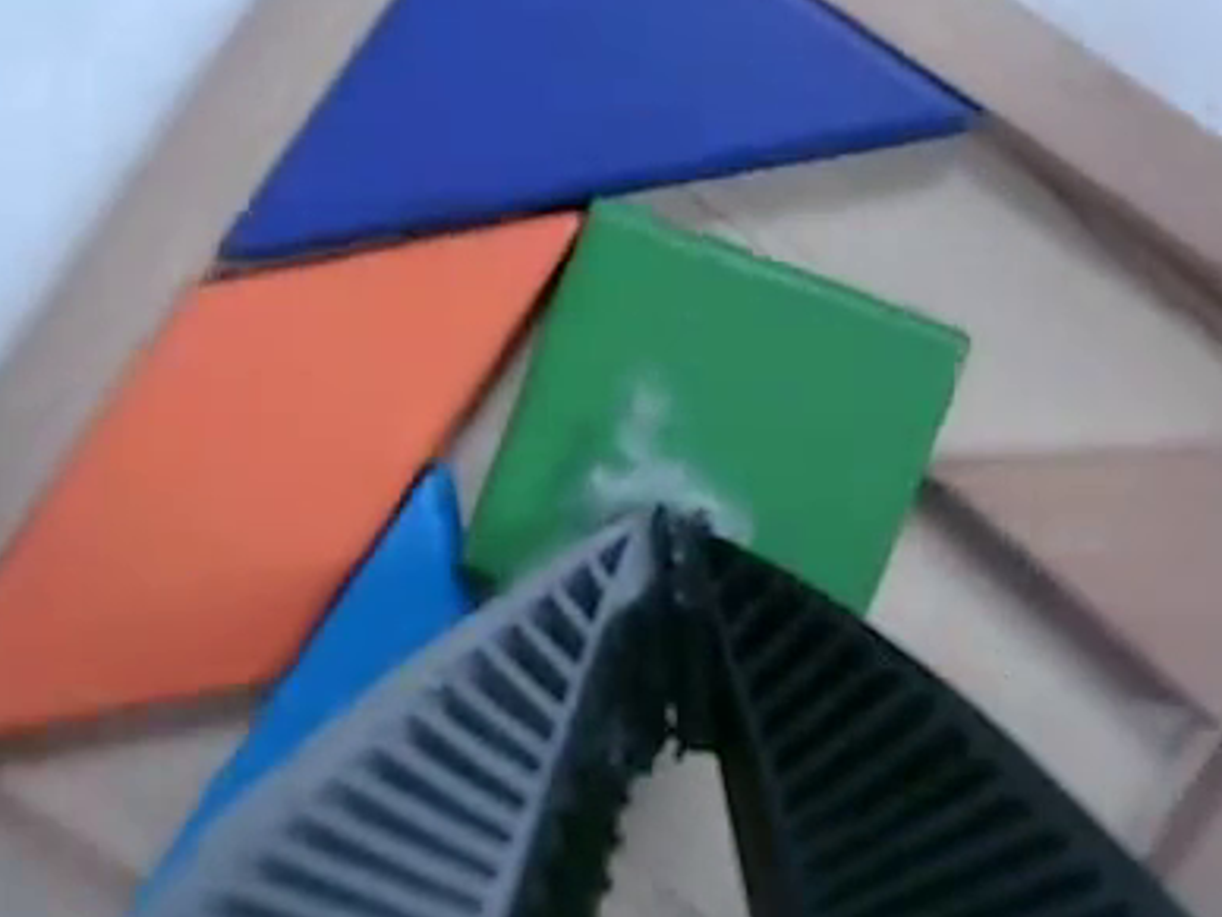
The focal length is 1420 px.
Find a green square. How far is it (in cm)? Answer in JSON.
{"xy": [754, 392], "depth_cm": 12.0}
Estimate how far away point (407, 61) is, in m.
0.12
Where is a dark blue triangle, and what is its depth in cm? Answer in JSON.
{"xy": [581, 48], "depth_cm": 12.1}
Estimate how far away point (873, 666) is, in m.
0.10
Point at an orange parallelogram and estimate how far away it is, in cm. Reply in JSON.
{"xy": [250, 474], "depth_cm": 12.1}
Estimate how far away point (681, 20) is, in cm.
12.1
